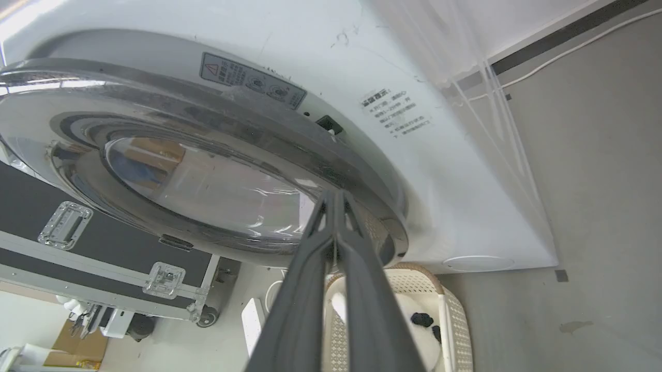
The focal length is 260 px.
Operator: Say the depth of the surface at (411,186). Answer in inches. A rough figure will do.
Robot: 10
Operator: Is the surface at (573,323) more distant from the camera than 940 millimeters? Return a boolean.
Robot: False
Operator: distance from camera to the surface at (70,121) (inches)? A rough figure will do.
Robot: 7
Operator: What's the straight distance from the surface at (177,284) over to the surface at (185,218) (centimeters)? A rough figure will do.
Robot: 73
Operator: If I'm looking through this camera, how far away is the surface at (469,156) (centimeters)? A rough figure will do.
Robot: 20
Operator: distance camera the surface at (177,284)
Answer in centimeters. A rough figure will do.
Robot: 100
